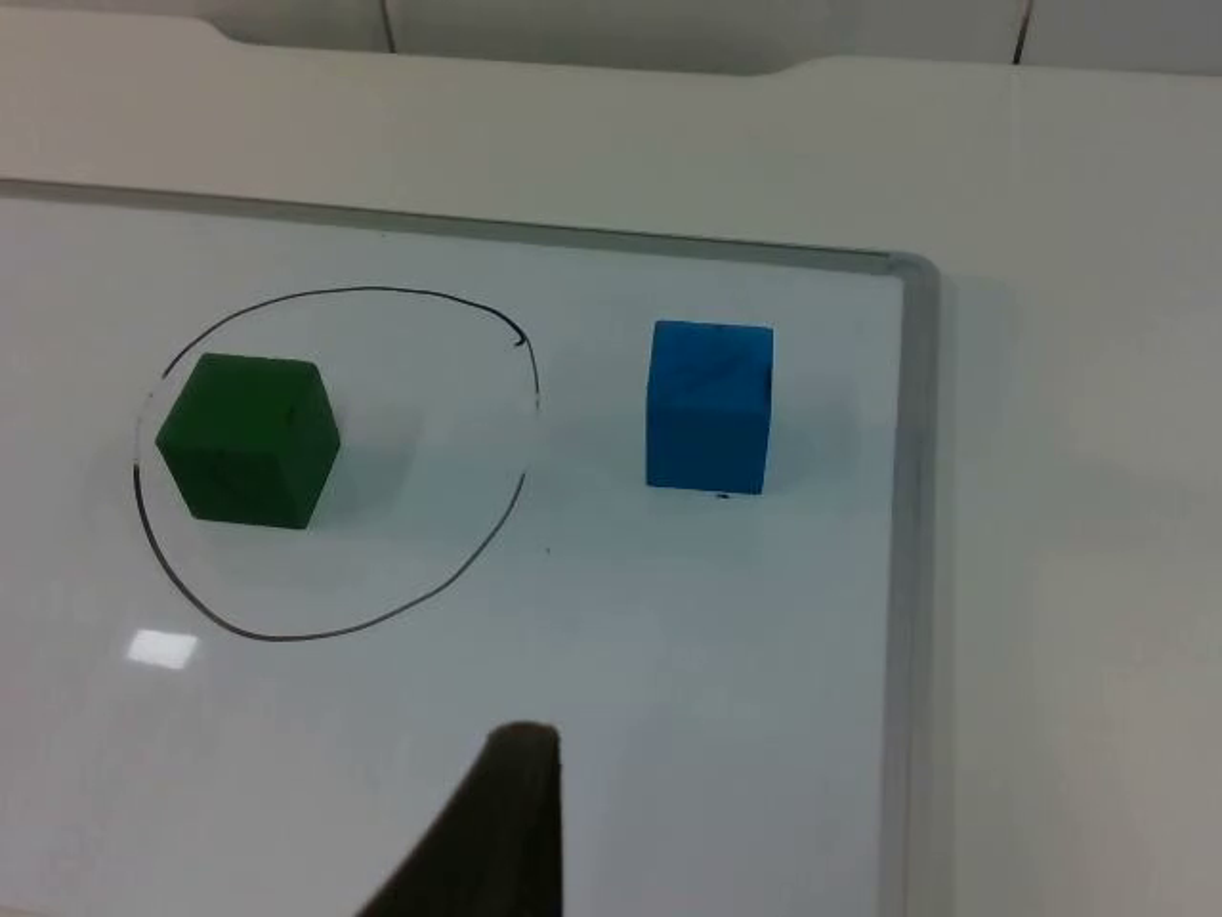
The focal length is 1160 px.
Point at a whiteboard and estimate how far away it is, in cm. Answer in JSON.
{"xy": [711, 644], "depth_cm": 43.3}
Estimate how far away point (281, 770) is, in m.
0.408
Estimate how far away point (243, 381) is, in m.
0.462
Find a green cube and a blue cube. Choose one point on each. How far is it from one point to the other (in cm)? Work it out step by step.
Green cube: pixel (249, 440), depth ~ 44.2 cm
Blue cube: pixel (711, 371), depth ~ 45.5 cm
Difference in the image plane ~ 17.8 cm
Depth difference = 45.5 - 44.2 = 1.3 cm
Distance = sqrt(difference in the image plane**2 + depth difference**2) = sqrt(17.8**2 + 1.3**2) = 17.8 cm
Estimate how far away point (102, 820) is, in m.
0.400
